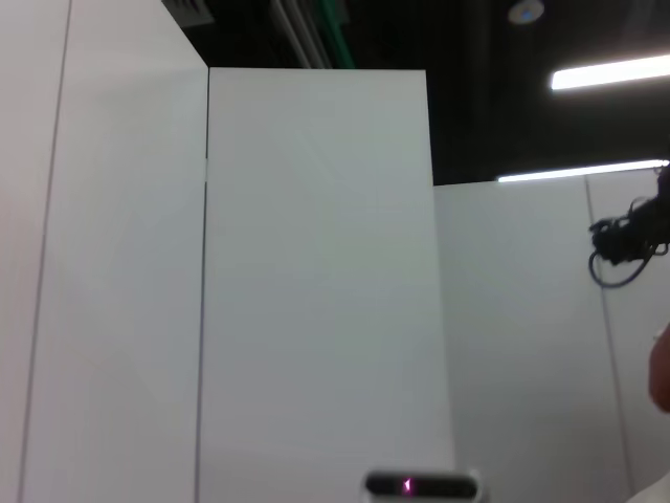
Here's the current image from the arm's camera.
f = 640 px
Prompt: For this image, determine the depth of the point at x=130, y=134. Tell me briefly.
Response: The depth is 80.3 cm.

Prompt: For this image, determine the depth of the point at x=218, y=380. Tell me briefly.
Response: The depth is 91.7 cm.

Prompt: For this image, determine the depth of the point at x=616, y=272. Tell me briefly.
Response: The depth is 146.1 cm.

Prompt: For this image, determine the depth of the point at x=124, y=451. Tell me briefly.
Response: The depth is 70.9 cm.

Prompt: For this image, determine the depth of the point at x=403, y=123. Tell me briefly.
Response: The depth is 110.5 cm.

